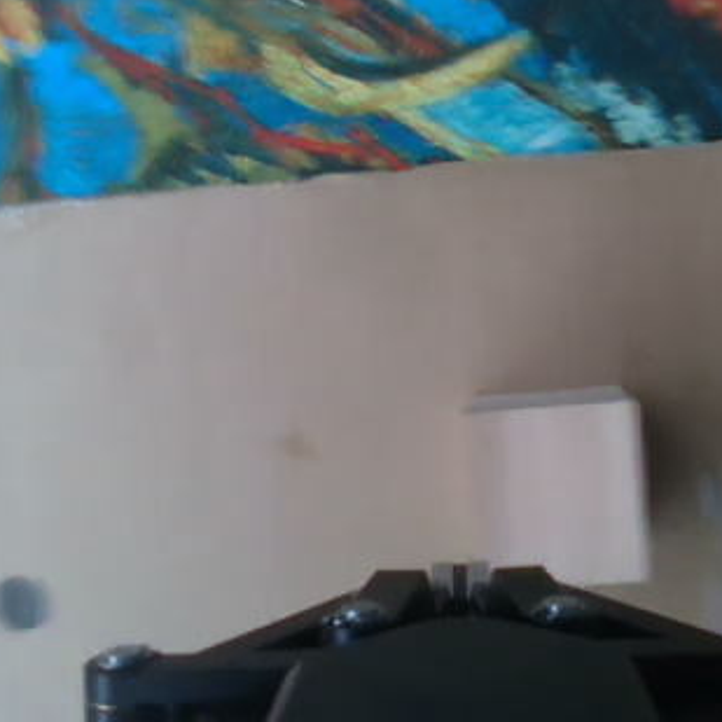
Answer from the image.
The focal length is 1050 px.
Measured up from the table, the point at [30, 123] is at 0 cm.
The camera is 41 cm above the table.
